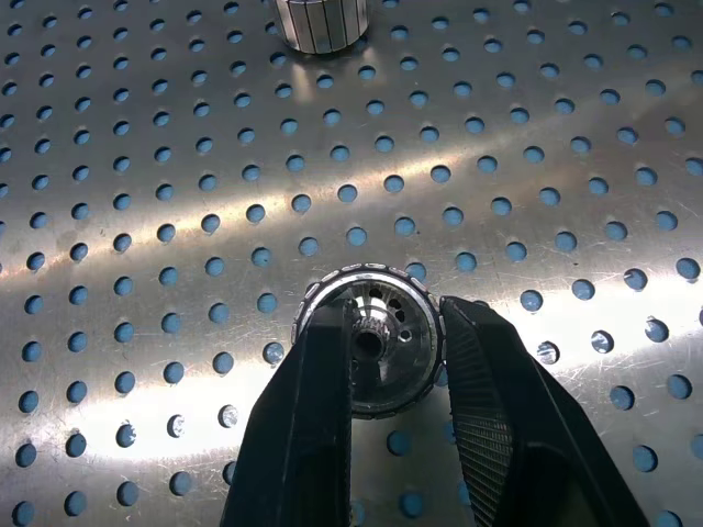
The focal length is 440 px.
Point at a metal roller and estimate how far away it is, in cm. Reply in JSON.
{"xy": [313, 26], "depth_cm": 18.6}
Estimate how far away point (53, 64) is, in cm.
21.7
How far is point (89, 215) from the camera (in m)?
0.18
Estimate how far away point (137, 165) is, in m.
0.19
